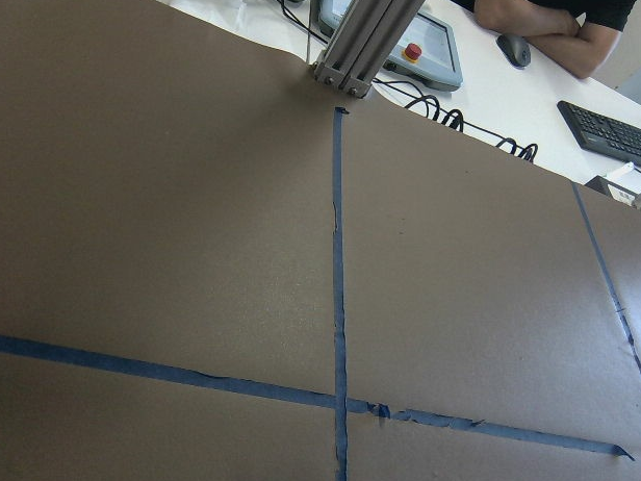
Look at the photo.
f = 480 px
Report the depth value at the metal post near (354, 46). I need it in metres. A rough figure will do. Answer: 0.53
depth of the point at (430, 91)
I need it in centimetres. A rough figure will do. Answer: 89
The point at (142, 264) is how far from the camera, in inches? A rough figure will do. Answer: 14
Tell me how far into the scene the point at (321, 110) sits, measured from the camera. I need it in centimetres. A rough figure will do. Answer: 54
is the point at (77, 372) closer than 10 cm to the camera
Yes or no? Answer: no
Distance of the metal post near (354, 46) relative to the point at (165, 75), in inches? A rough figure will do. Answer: 8
